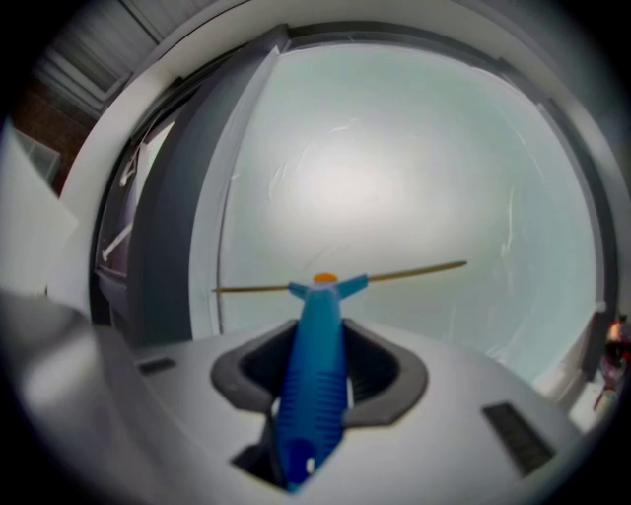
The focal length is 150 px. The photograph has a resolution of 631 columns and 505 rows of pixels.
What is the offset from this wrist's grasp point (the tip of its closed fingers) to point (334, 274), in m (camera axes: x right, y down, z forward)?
(0.027, -0.020, 0.080)

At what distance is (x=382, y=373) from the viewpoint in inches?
2.34

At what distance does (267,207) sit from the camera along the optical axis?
21.8 centimetres

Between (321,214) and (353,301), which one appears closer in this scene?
(353,301)

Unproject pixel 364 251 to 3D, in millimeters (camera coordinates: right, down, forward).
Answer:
(58, 3, 185)

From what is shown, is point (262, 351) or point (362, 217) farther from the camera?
point (362, 217)

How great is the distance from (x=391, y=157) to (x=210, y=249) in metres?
0.326

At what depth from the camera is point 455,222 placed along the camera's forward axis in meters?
0.168

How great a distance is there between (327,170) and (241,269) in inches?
7.96

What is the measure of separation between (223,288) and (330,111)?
0.381 meters

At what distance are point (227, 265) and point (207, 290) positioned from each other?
52 mm

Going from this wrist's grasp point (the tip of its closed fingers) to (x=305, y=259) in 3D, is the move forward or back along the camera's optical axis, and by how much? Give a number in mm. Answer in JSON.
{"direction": "forward", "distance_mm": 90}

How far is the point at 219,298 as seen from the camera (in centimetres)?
21.4

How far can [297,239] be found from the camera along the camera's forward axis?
0.202 m

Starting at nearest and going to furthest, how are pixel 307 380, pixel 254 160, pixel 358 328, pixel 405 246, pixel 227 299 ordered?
pixel 307 380 → pixel 358 328 → pixel 405 246 → pixel 227 299 → pixel 254 160

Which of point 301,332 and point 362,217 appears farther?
point 362,217

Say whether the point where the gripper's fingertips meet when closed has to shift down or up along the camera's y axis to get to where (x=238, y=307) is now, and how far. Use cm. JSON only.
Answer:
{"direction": "down", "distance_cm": 3.8}

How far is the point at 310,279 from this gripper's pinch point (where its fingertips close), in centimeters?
8.5

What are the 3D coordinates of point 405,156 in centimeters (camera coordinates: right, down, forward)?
(13.8, -14.7, 19.3)

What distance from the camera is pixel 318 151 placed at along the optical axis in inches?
8.58

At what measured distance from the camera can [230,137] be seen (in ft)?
0.752

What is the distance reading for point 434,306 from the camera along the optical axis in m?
0.159

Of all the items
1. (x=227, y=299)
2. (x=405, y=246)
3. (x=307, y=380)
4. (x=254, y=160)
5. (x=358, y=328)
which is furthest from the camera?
(x=254, y=160)

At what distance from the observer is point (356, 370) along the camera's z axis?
8.1cm

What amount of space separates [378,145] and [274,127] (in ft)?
0.682

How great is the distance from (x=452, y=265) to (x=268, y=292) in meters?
0.258

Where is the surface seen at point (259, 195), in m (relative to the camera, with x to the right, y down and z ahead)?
(-0.096, -0.086, 0.224)
